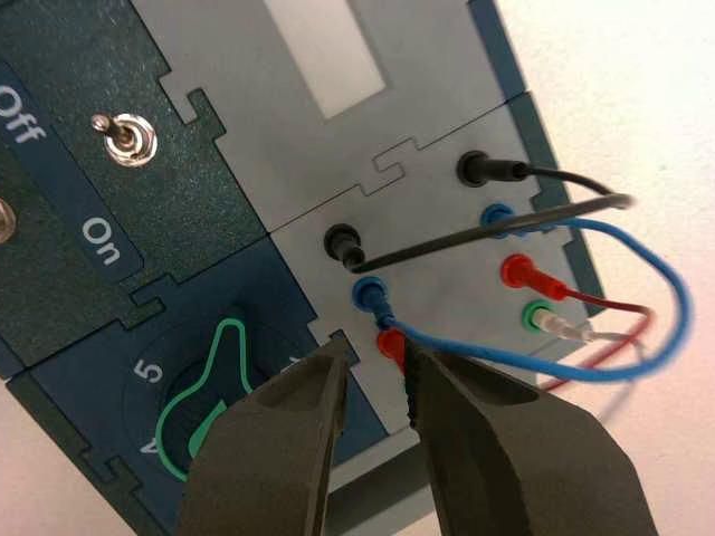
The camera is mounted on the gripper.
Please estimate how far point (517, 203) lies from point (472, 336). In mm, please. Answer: 55 mm.
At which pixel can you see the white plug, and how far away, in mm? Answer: (561, 326), 185 mm
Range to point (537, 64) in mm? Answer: 257 mm.
